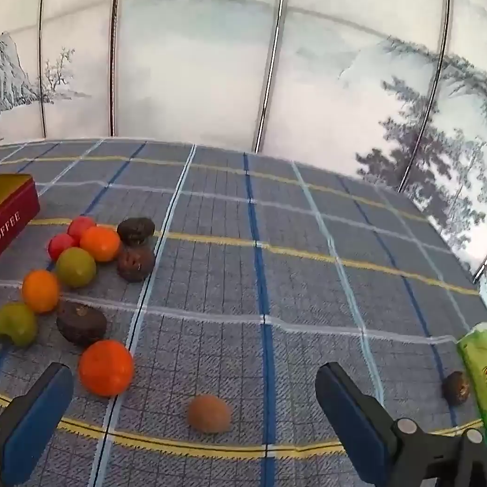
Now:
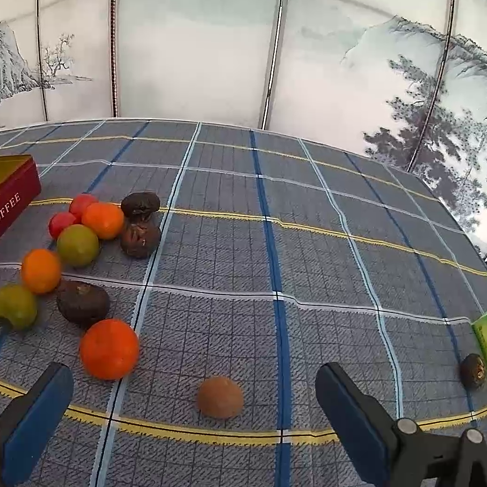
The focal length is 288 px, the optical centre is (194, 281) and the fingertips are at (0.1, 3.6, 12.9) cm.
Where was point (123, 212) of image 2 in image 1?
[120, 236]
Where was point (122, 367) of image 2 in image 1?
[118, 384]
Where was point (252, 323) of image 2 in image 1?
[240, 345]
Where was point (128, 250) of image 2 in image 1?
[124, 273]
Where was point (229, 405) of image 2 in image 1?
[218, 421]
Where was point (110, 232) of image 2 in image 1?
[107, 256]
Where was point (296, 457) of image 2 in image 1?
[280, 469]
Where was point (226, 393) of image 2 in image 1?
[215, 410]
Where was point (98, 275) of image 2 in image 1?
[95, 297]
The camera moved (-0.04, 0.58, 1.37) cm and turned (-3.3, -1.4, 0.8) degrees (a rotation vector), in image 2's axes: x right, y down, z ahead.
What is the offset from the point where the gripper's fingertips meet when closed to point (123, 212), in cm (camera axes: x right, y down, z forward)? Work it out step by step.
Match in image 1: (120, 236)
Lens distortion: small
Corrected for the turn = (120, 236) rotated by (3.3, 1.4, -0.8) degrees = (126, 220)
Disparity in y = 220 - 212 = 8 px, too small to triangulate
Depth by eye: about 26.6 cm
Right of the camera: about -6.8 cm
Down from the camera: about -6.7 cm
Offset = (right, down, depth) - fingertips = (-6.8, -6.7, 26.6) - (0.1, 3.6, 12.9) = (-6.9, -10.3, 13.7) cm
Between the fingers? no
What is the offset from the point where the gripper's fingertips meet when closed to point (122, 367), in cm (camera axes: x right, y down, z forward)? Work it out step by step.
Match in image 1: (118, 384)
Lens distortion: small
Corrected for the turn = (118, 384) rotated by (3.3, 1.4, -0.8) degrees = (128, 366)
Disparity in x = 128 - 122 = 6 px, too small to triangulate
Depth by eye: about 15.8 cm
Right of the camera: about -4.2 cm
Down from the camera: about 5.0 cm
Offset = (right, down, depth) - fingertips = (-4.2, 5.0, 15.8) - (0.1, 3.6, 12.9) = (-4.3, 1.4, 2.9) cm
Between the fingers? no
